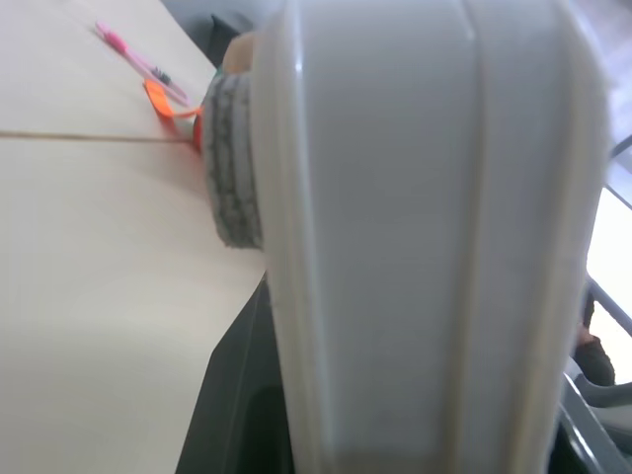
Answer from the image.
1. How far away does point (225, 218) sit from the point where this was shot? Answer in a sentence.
Relative to the camera, point (225, 218) sits at a depth of 5.8 cm.
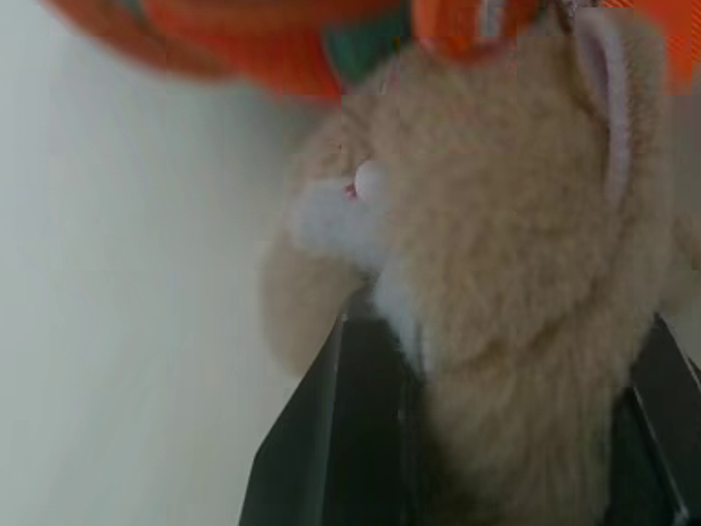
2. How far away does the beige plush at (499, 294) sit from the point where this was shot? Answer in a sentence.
Relative to the camera, the beige plush at (499, 294) sits at a depth of 6.7 cm.
